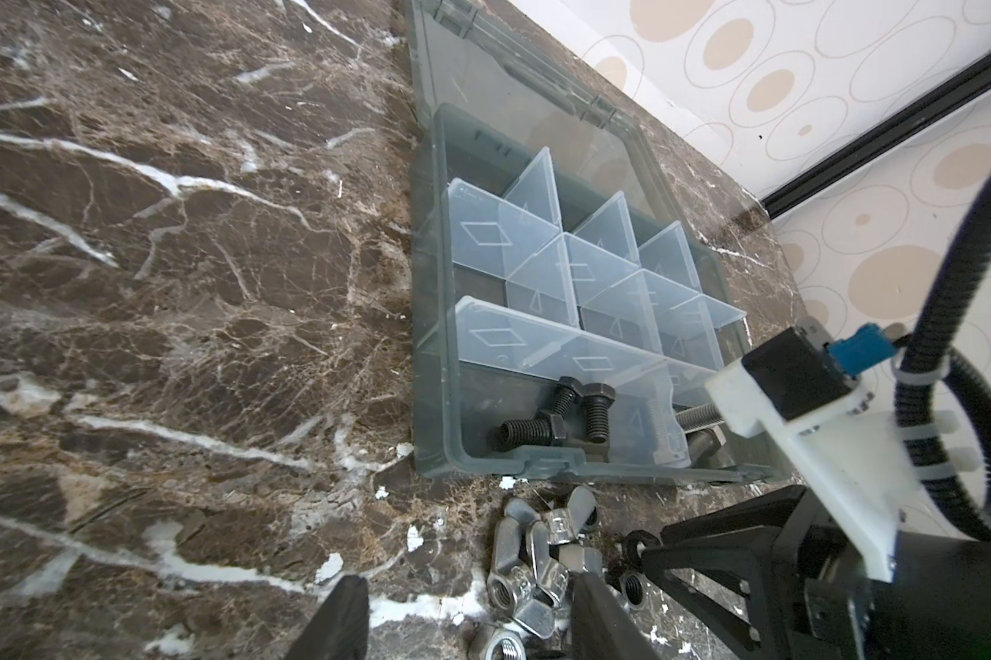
organizer box (x, y): column 431, row 381
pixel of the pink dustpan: not in frame
